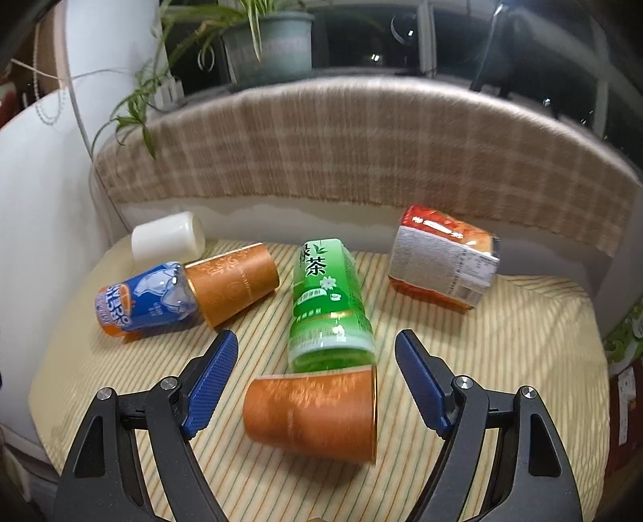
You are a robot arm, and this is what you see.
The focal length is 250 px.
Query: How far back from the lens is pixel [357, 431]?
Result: 110 millimetres.
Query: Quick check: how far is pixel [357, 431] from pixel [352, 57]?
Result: 1069 millimetres.
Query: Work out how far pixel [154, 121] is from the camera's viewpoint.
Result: 254 millimetres.
